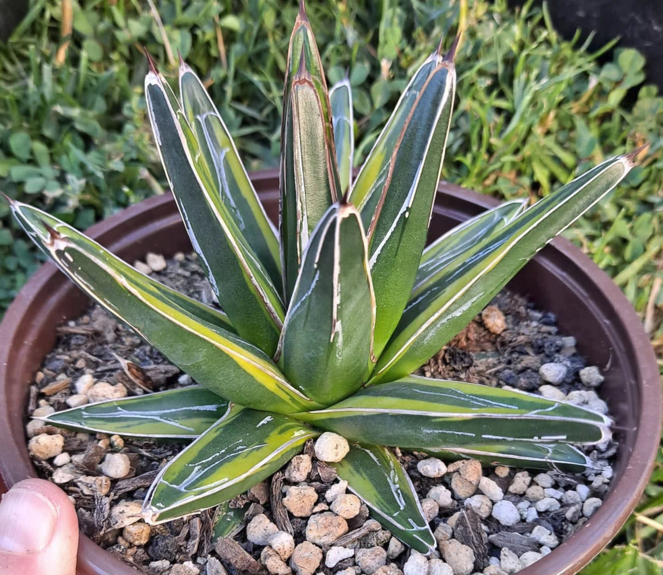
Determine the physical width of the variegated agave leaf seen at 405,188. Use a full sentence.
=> The true width of the variegated agave leaf seen at 405,188 is 1.8 cm.
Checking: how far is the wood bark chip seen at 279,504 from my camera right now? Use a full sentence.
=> The distance from the camera to the wood bark chip seen at 279,504 comes out to 23.0 cm.
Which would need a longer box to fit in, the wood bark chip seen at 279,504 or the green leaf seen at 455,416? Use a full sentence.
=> Of the wood bark chip seen at 279,504 and the green leaf seen at 455,416, the bigger one in real life is the green leaf.
